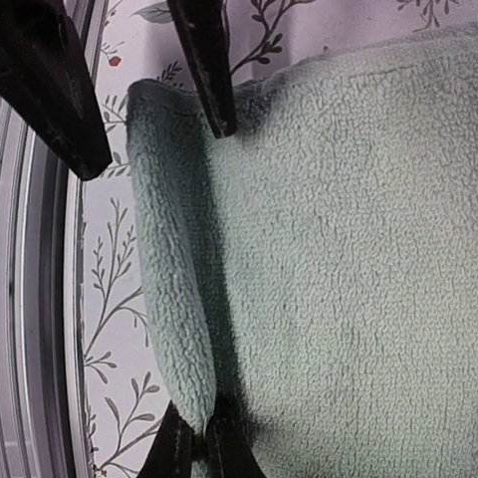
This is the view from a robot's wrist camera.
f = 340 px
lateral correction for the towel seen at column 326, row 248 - right
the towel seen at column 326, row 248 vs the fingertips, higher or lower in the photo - higher
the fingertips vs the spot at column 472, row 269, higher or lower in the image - lower
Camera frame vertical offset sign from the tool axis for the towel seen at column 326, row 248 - up
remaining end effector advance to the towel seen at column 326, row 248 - 7 millimetres
